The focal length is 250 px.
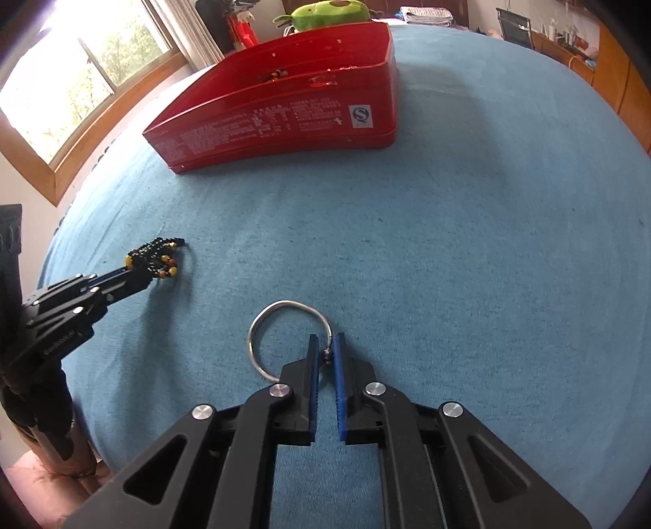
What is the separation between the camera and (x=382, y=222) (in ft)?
0.477

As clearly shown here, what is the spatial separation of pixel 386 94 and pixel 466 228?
0.333ft

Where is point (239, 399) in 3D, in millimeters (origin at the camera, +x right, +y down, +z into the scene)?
(-49, 69, 124)

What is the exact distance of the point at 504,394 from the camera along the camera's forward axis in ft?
0.304

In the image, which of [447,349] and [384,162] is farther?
[384,162]

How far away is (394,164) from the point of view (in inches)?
6.36

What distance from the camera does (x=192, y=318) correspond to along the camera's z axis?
5.96 inches

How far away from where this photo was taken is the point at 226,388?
128 millimetres

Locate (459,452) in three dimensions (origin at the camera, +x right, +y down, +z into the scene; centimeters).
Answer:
(3.6, 4.6, 4.7)

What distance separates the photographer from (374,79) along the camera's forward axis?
0.384 feet

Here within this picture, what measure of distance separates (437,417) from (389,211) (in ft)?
0.389

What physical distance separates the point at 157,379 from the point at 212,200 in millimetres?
150

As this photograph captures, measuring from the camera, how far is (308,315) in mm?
135

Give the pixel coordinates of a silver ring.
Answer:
[280, 329]

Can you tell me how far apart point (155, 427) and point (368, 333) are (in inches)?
6.48

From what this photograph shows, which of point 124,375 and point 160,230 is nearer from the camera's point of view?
point 124,375

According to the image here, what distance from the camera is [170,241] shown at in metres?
0.172

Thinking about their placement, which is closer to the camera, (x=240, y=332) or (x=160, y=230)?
(x=240, y=332)
